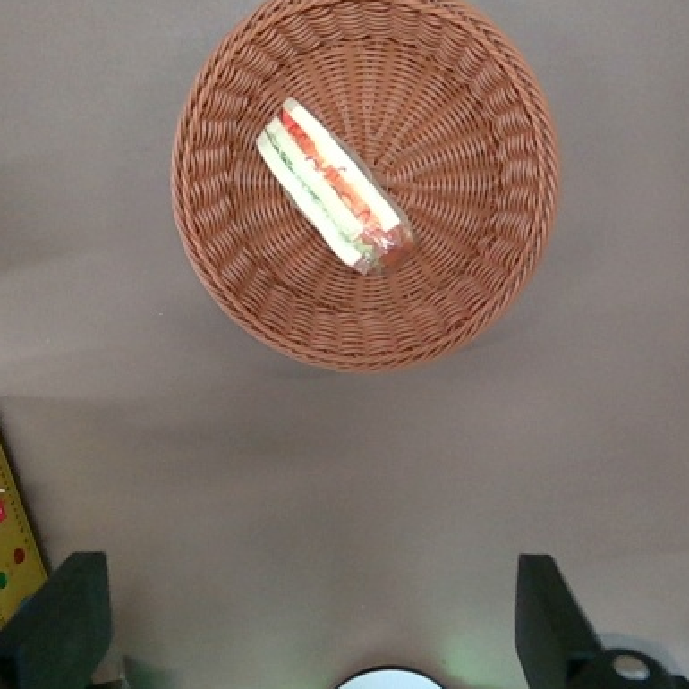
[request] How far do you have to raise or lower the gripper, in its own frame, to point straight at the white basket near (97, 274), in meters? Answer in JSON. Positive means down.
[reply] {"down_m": null}
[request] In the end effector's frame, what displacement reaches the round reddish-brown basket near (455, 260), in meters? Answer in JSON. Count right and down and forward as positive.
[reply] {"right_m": 0.086, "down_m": -0.050, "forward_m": 0.435}
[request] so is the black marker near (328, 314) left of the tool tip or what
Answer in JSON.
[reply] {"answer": null}
